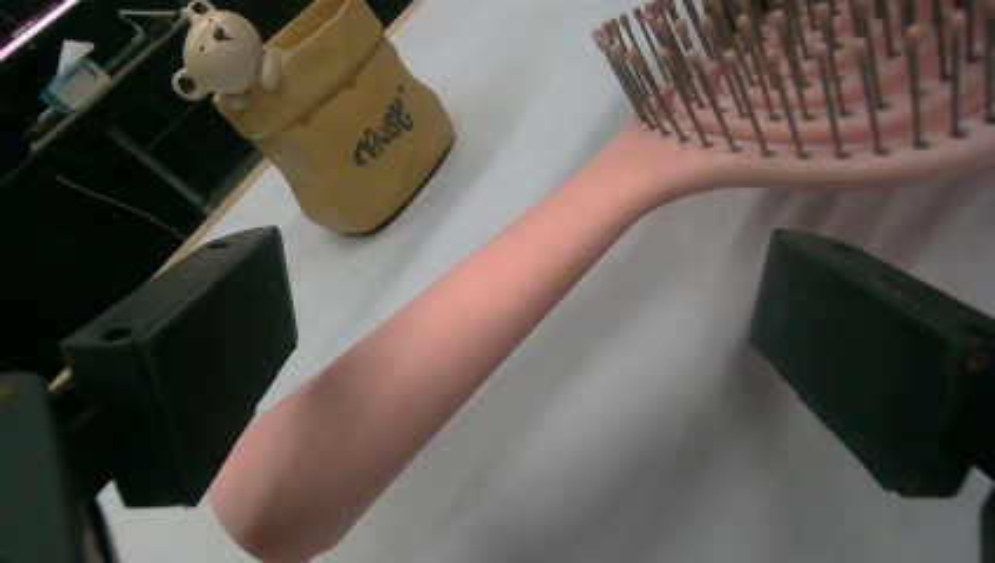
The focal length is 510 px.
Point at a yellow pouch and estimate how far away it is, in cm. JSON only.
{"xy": [350, 125], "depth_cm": 20.7}
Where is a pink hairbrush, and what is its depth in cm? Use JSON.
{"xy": [869, 134], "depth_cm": 7.9}
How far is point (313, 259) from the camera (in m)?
0.254
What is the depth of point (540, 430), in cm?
13.1
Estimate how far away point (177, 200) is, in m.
1.445
